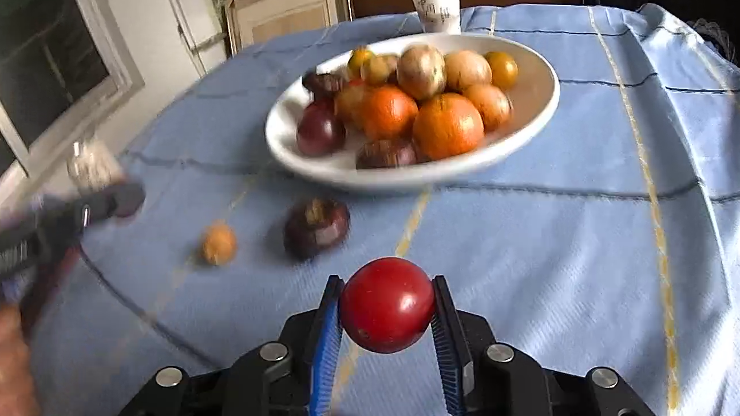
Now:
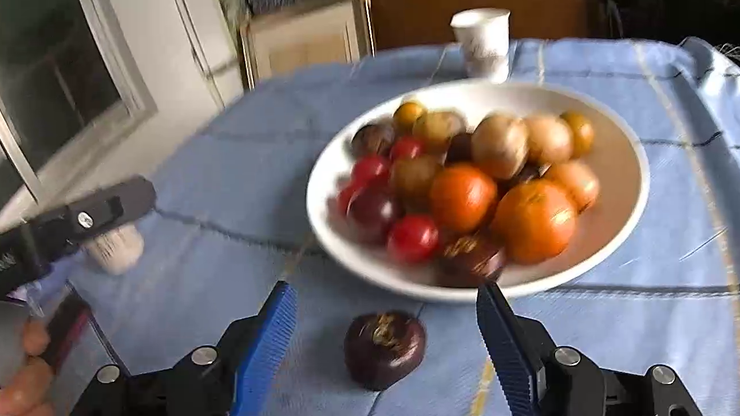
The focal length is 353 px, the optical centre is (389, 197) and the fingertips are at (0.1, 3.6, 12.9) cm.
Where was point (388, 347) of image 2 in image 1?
[318, 226]
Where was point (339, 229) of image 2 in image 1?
[289, 145]
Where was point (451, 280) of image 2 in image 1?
[367, 168]
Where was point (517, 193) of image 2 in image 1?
[428, 105]
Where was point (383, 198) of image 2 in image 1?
[325, 118]
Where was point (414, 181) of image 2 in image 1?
[352, 104]
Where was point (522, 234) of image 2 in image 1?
[429, 134]
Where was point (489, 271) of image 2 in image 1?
[399, 162]
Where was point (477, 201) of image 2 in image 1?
[398, 114]
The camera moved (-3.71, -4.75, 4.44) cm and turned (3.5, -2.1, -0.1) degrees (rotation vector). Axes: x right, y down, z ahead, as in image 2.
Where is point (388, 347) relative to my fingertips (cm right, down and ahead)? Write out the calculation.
In image 1: (318, 226)
Lens distortion: too large to triangulate
Estimated depth ≈ 16.9 cm
Right of the camera ≈ 0.0 cm
Down from the camera ≈ 7.7 cm
From the fingertips = (right, down, depth) − fingertips = (0.0, 7.7, 16.9) − (0.1, 3.6, 12.9) = (-0.1, 4.1, 4.0) cm
Between the fingers? no
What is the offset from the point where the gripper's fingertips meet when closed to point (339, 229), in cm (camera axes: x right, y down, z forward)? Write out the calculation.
In image 1: (289, 145)
Lens distortion: small
Without the rotation = (289, 145) rotated by (-3.5, 2.1, 0.1) degrees = (304, 167)
Shift in y = 167 − 229 = -62 px
Pixels from centre = 167 − 197 = -30 px
Depth = (focal length × move down − pixels from centre × move ahead) / shift = (353 × (-4.75) − (-30) × 4.44) / (-62) = (-1676.75 − (-133.2)) / (-62) = -1543.55 / (-62) = 24.9 cm
Right of the camera = (x − centre x) × depth / focal length = (339 − 389) × 24.9 / 353 = -3.5 cm
Down from the camera = (y − centre y) × depth / focal length = (229 − 197) × 24.9 / 353 = 2.3 cm
From the fingertips = (right, down, depth) − fingertips = (-3.5, 2.3, 24.9) − (0.1, 3.6, 12.9) = (-3.6, -1.3, 12.0) cm
Between the fingers? no
